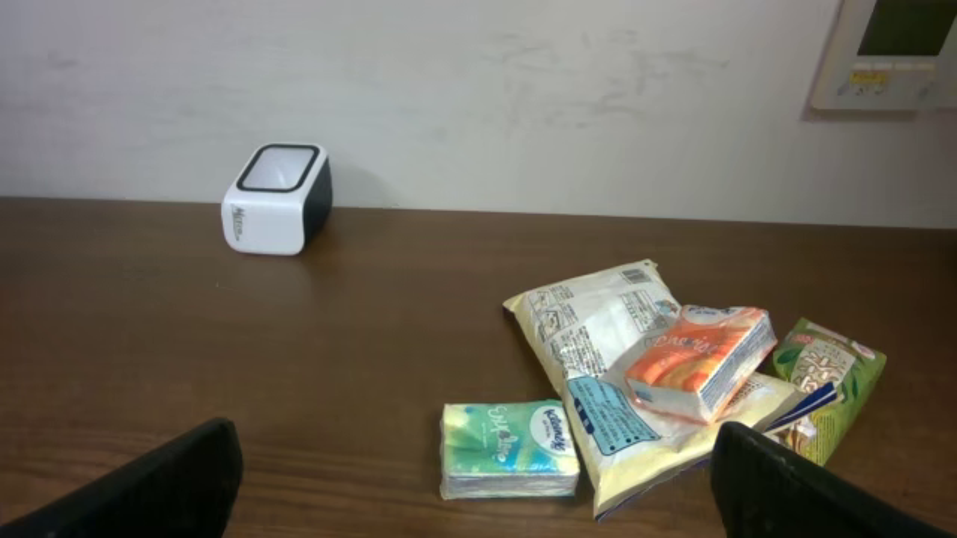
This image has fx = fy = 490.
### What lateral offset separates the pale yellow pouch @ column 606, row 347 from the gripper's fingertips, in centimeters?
8.6 centimeters to the right

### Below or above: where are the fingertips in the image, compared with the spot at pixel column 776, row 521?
above

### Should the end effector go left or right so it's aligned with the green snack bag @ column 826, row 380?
right

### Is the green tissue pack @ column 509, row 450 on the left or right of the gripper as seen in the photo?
right

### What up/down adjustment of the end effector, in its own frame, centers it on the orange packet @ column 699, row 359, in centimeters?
8.2 centimeters down

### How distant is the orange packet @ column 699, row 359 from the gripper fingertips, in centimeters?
20.5 centimeters

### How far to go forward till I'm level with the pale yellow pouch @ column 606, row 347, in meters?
0.200 meters

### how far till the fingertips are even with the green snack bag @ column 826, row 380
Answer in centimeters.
16.1 centimeters

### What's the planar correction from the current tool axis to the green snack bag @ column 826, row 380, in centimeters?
20.7 centimeters to the right, then 10.8 centimeters down

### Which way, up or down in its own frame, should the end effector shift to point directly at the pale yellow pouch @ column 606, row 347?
down

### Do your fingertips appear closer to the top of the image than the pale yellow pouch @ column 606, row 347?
no

